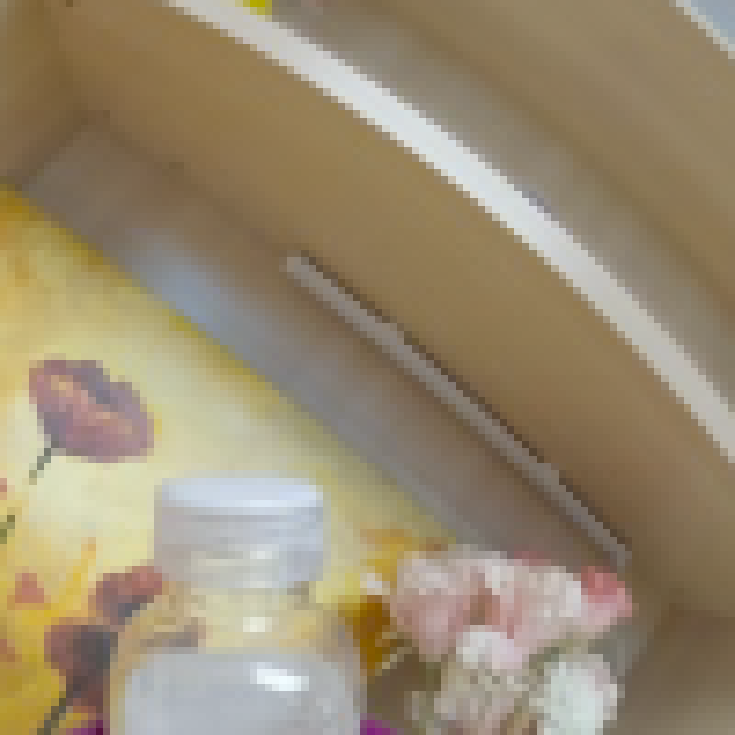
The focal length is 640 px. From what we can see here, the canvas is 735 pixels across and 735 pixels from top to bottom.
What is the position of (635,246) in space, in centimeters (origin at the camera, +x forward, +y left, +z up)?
(64.9, -29.7, 13.8)

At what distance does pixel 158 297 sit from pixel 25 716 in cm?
33.5

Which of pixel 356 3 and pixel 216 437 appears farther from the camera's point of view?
pixel 356 3

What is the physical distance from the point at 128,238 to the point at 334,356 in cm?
20.7

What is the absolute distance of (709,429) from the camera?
1.081ft

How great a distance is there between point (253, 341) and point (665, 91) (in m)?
0.458

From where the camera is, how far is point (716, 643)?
18.52 inches

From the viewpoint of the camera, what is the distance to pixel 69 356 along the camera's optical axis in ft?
1.476

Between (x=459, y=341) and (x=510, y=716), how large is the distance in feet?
0.869

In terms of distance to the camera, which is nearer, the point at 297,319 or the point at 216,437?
the point at 216,437

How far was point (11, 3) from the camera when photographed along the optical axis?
346mm

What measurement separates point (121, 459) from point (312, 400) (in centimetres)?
16.7

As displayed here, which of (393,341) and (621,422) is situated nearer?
(621,422)

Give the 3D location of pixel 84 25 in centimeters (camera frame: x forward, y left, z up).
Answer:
(38.3, 18.3, 25.5)

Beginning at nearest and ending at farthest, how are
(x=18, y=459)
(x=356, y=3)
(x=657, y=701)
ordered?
(x=18, y=459) → (x=657, y=701) → (x=356, y=3)

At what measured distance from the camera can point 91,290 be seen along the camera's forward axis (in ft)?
1.562

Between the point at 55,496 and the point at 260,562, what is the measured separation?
36.2 cm

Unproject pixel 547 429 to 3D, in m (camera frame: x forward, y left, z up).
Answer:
(0.494, -0.144, -0.045)

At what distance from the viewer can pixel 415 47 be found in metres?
0.645

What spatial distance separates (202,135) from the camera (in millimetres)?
448

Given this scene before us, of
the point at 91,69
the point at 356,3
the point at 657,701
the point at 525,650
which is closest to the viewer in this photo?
the point at 525,650

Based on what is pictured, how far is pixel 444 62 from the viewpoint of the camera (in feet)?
2.129

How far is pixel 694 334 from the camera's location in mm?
643
